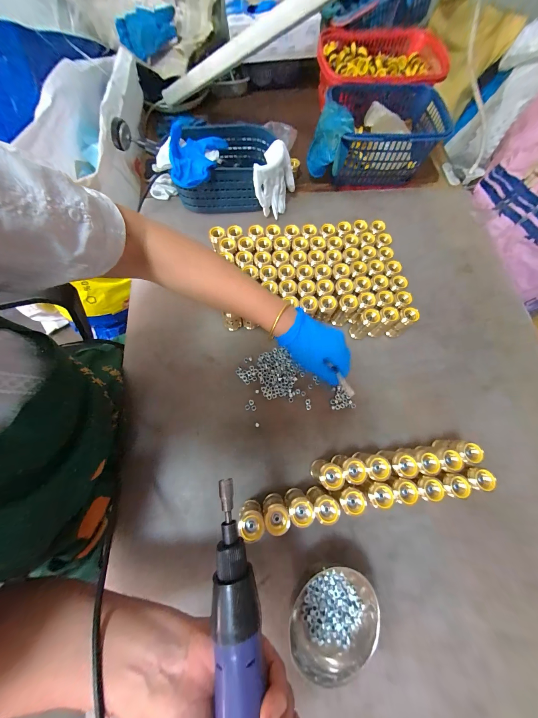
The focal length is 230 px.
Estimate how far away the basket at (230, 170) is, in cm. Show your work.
Edges: (183, 138), (275, 138)
Real size ≈ 20.5 cm
Size in pixels = 275 − 183 = 92 px
Distance = focal length × real size / size in pixels = 230 × 20.5 / 92 = 51.2 cm
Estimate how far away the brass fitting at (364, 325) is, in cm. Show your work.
Edges: (376, 308), (354, 339)
Real size ≈ 6.6 cm
Size in pixels = √((376 − 354)² + (339 − 308)²) = 38 px
Distance = focal length × real size / size in pixels = 230 × 6.6 / 38 = 39.9 cm
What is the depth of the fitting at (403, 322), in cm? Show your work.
Edges: (385, 335), (418, 310)
Real size ≈ 7.2 cm
Size in pixels = √((418 − 385)² + (335 − 310)²) = 41 px
Distance = focal length × real size / size in pixels = 230 × 7.2 / 41 = 40.4 cm
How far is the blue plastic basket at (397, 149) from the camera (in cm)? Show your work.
Edges: (326, 101), (444, 102)
Real size ≈ 26.9 cm
Size in pixels = √((444 − 326)² + (102 − 101)²) = 118 px
Distance = focal length × real size / size in pixels = 230 × 26.9 / 118 = 52.4 cm
